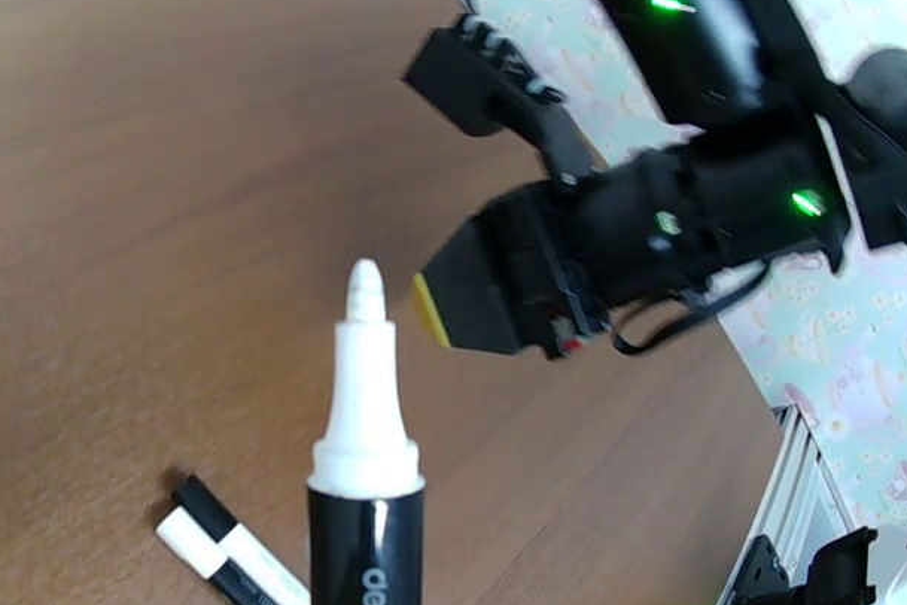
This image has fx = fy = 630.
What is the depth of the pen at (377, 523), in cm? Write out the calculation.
Real size ~ 1.3 cm
Edges: (310, 523), (422, 523)
Size in pixels = 422 - 310 = 112 px
Distance = focal length * real size / size in pixels = 630 * 1.3 / 112 = 7.3 cm
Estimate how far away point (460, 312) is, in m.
0.27
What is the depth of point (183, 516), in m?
0.26
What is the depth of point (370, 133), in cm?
43.4
